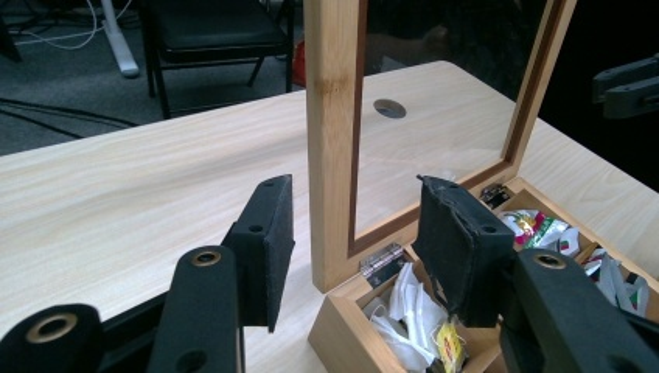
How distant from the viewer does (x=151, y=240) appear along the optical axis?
27.7cm

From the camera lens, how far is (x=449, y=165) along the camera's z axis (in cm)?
24.8

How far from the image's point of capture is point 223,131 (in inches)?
15.30

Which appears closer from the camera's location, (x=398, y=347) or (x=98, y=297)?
(x=398, y=347)

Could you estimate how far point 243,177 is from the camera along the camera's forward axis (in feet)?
1.13

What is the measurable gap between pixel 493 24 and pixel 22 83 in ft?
5.64

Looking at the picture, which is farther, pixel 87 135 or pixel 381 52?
pixel 87 135

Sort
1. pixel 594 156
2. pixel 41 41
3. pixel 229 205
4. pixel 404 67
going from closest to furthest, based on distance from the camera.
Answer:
pixel 404 67 < pixel 229 205 < pixel 594 156 < pixel 41 41

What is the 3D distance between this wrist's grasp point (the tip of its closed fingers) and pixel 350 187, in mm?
60

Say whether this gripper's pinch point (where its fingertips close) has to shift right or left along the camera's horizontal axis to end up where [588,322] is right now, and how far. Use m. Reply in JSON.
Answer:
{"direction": "right", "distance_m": 0.030}

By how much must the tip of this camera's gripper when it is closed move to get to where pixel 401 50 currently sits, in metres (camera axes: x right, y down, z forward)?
(0.024, -0.071, 0.047)

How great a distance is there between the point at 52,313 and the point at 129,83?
1652 millimetres

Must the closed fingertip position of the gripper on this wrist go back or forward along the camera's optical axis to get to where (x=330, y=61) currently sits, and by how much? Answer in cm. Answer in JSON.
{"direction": "forward", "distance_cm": 1.9}

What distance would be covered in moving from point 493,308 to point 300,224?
0.825 ft

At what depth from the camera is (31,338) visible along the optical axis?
0.171 ft

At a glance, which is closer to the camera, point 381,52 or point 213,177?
point 381,52

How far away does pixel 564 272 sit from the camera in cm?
6.3

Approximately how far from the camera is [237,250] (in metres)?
0.08

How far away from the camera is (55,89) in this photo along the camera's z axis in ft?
4.32

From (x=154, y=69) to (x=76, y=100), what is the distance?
0.56 metres

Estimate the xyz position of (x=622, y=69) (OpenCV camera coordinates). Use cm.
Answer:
(23.2, -9.2, 26.3)

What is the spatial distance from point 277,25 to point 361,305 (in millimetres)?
1115

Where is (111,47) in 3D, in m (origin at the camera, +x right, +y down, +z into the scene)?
(-1.034, -0.659, 1.591)

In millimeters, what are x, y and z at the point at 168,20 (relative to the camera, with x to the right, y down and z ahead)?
(-470, -486, 985)

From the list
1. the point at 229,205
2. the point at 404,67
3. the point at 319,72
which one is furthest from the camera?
the point at 229,205

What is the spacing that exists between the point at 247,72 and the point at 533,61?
60.88 inches

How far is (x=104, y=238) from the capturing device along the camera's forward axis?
27.0 centimetres
